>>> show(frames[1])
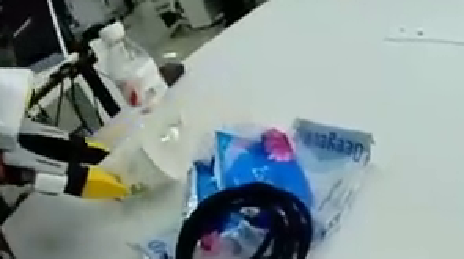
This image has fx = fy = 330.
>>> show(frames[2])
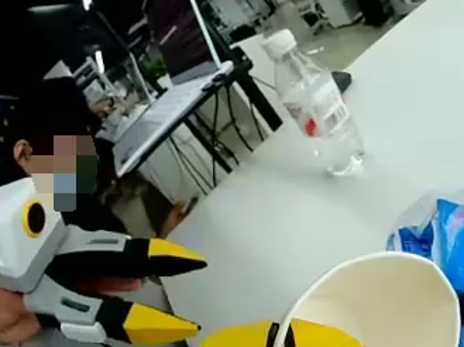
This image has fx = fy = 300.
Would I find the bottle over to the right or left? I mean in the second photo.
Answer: right
